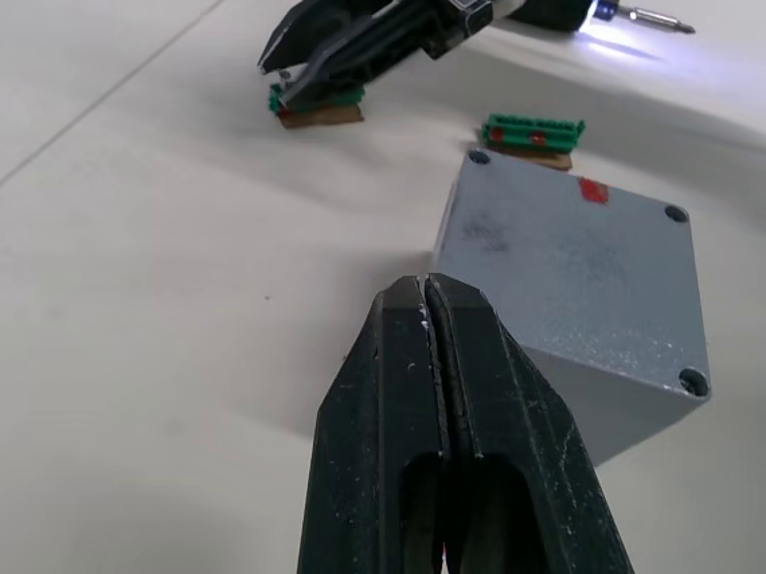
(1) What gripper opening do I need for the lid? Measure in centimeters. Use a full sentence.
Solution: To fit around the lid, the fingers should spread 7.0 cm.
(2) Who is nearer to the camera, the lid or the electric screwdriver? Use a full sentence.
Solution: The lid and the electric screwdriver differ in depth, and the closer of them is the lid.
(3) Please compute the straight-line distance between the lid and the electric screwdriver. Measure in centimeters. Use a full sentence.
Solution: In the real scene, the lid and the electric screwdriver are separated by 21.7 cm, point to point.
